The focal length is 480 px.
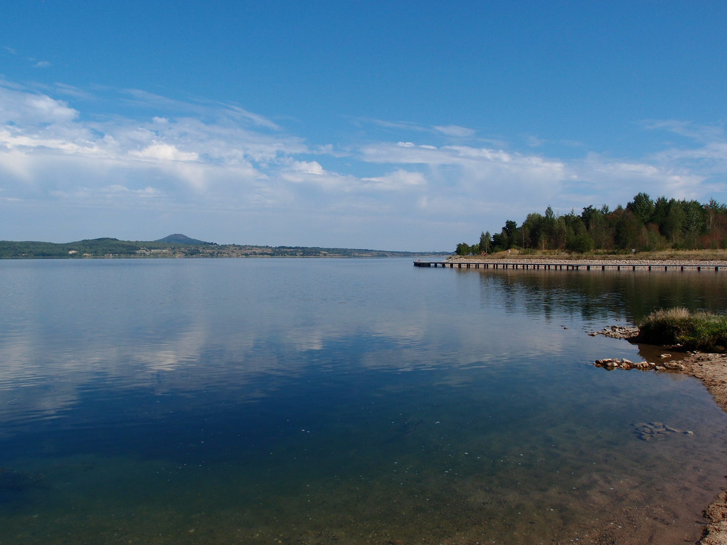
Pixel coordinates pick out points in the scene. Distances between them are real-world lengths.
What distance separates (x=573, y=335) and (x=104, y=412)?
19719 mm

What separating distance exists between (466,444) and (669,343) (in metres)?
14.7

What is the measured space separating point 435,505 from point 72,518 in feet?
18.3

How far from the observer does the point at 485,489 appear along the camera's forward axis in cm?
795

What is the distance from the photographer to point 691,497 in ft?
24.8

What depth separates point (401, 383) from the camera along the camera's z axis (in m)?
14.4

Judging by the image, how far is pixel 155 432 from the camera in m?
10.6

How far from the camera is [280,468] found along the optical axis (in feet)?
28.7

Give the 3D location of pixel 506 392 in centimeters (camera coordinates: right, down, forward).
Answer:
(400, 336, 1334)

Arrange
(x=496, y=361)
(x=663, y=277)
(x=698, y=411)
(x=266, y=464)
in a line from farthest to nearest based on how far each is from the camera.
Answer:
(x=663, y=277), (x=496, y=361), (x=698, y=411), (x=266, y=464)

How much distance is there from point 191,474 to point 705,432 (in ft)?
34.7

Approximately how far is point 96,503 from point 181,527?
1724mm

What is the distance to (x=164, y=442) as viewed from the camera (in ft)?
32.7

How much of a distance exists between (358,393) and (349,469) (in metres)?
4.60

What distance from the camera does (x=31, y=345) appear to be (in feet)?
66.9

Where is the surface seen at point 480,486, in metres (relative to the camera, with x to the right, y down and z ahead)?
(1.98, 3.62, 8.06)

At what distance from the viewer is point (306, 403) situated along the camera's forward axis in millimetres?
12484

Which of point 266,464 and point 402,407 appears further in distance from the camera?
point 402,407

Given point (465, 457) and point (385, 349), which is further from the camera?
point (385, 349)

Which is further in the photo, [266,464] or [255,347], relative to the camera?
[255,347]

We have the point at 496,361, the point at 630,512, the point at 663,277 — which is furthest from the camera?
the point at 663,277

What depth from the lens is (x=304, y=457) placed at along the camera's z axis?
30.2 ft

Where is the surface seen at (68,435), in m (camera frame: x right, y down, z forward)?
(-6.44, 3.57, 10.41)
